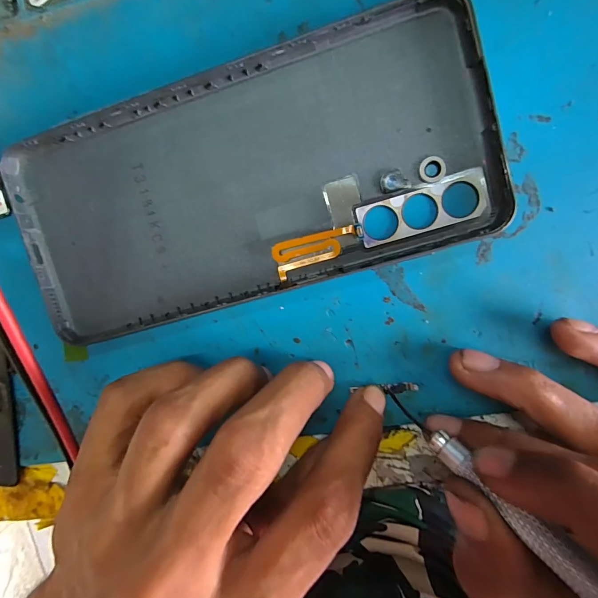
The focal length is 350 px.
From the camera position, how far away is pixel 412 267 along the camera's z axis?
0.120 m

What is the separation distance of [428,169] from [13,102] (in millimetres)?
151

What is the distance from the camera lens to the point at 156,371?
0.372 ft

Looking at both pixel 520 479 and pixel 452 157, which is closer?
pixel 520 479

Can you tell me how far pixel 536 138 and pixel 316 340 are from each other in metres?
0.096

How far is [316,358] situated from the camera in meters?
0.129

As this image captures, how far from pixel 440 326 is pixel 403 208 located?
4.2 cm

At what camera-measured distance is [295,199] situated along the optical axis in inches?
4.70

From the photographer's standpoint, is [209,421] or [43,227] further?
[43,227]

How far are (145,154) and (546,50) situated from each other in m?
0.133

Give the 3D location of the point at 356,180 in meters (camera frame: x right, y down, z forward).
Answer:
(0.019, -0.040, 0.116)

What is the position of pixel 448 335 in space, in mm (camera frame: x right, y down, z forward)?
(51, 12, 123)

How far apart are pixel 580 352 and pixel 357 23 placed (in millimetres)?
121

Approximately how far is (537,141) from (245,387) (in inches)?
4.65

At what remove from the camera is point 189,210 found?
0.123 metres

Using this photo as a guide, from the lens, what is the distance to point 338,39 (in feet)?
0.351

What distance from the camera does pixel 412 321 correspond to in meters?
0.124

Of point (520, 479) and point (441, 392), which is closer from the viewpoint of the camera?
point (520, 479)

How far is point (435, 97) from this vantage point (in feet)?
0.360

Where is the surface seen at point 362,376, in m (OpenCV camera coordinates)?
(0.023, 0.028, 0.128)

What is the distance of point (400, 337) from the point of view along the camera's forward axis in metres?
0.125
